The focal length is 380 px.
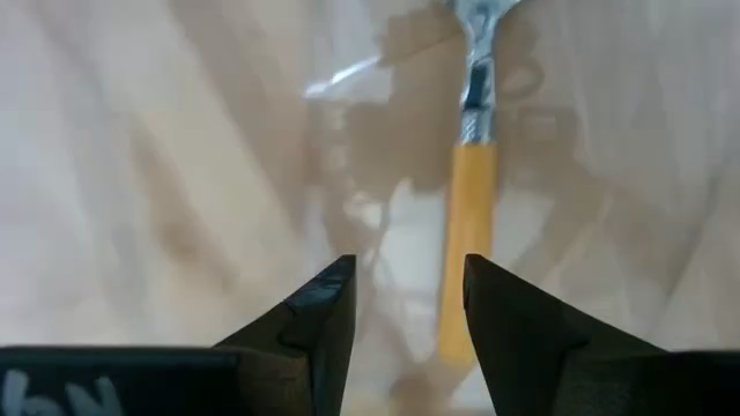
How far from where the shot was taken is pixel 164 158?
0.492ft

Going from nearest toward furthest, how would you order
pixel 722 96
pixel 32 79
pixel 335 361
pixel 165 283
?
pixel 335 361, pixel 722 96, pixel 32 79, pixel 165 283

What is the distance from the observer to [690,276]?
14.6 centimetres

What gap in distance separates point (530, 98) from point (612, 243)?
67 mm

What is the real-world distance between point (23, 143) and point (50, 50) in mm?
44

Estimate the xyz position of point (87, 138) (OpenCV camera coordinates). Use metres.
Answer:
(-0.116, -0.030, 0.150)

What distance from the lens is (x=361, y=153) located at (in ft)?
0.461

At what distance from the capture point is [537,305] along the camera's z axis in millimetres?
73

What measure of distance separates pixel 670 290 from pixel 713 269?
0.055 feet

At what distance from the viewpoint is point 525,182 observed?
0.138 m

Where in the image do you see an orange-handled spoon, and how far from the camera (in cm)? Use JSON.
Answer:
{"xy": [473, 232], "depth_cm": 13.9}

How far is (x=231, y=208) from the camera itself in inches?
6.12

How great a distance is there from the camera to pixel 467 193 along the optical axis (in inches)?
5.32

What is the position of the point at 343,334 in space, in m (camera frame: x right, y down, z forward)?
(-0.007, 0.028, 0.085)

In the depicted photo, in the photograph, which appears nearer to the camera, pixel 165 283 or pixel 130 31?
pixel 130 31

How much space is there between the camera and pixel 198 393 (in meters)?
0.036

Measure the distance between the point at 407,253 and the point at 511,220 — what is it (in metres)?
0.043

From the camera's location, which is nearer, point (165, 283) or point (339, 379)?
point (339, 379)
